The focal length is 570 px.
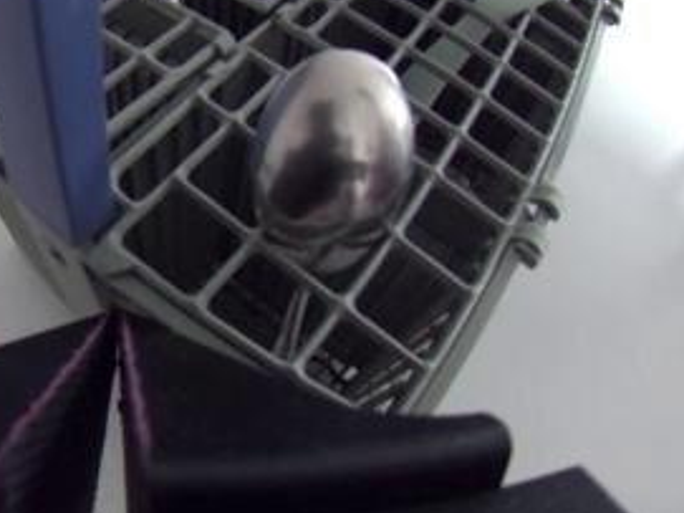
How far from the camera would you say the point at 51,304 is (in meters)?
0.200

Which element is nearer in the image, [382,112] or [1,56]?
[1,56]

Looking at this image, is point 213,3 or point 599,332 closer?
point 213,3

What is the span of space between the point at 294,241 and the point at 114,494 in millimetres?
131

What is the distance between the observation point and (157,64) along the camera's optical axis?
115 millimetres

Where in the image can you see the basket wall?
(193, 253)

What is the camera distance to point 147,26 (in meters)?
0.126

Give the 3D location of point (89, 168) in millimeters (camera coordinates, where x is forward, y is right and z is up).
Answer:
(89, -43, 15)

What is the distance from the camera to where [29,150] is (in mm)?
84

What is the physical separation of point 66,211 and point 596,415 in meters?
0.237

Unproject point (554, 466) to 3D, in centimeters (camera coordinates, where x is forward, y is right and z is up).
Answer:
(22.5, 9.7, -8.9)

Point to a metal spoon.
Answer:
[339,140]

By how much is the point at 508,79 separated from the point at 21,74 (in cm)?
11.8

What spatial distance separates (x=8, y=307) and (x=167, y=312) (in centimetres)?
13.4

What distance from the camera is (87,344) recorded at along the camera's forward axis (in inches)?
3.18

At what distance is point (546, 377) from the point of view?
239 mm

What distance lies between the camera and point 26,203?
98 mm

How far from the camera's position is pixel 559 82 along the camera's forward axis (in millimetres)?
148

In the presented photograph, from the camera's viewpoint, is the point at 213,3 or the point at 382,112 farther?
the point at 213,3
